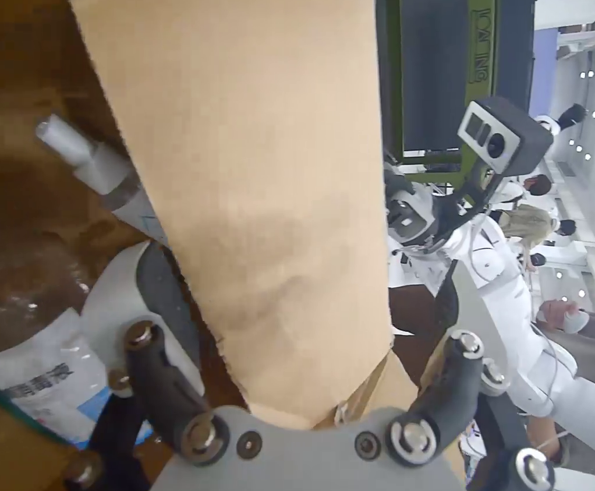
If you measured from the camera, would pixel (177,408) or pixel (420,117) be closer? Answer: pixel (177,408)
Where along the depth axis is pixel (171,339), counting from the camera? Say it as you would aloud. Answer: nine centimetres
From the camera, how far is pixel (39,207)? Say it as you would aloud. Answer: fifteen centimetres
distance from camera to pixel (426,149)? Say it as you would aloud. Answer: one hundred seventeen centimetres
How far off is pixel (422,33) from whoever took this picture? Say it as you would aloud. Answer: ninety-eight centimetres
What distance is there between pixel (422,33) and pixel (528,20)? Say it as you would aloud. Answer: thirty-seven centimetres
